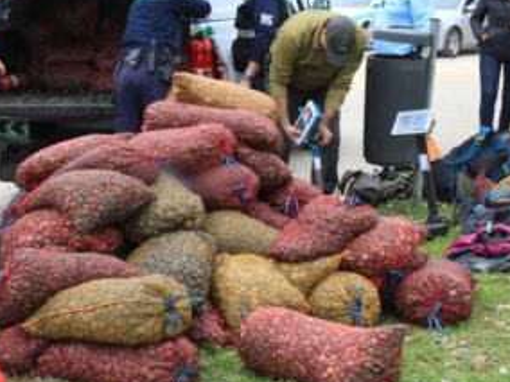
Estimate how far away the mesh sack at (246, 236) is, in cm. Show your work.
Edges: (204, 226), (278, 237)
Actual size ≈ 36.5 cm
Size in the image = √((278 - 204)² + (237 - 226)²) = 75 px
Focal length ≈ 1230 px
Distance = focal length · actual size / size in the image = 1230 · 36.5 / 75 = 598.6 cm
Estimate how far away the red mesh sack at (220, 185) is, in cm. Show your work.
Edges: (190, 183), (259, 183)
Actual size ≈ 35.5 cm
Size in the image = 259 - 190 = 69 px
Distance = focal length · actual size / size in the image = 1230 · 35.5 / 69 = 632.8 cm
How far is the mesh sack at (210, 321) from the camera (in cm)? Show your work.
Edges: (209, 300), (209, 348)
Actual size ≈ 21.7 cm
Size in the image = 348 - 300 = 48 px
Distance = focal length · actual size / size in the image = 1230 · 21.7 / 48 = 556.1 cm
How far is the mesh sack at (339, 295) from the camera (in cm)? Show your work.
Edges: (306, 299), (380, 299)
Actual size ≈ 34.2 cm
Size in the image = 380 - 306 = 74 px
Distance = focal length · actual size / size in the image = 1230 · 34.2 / 74 = 568.5 cm
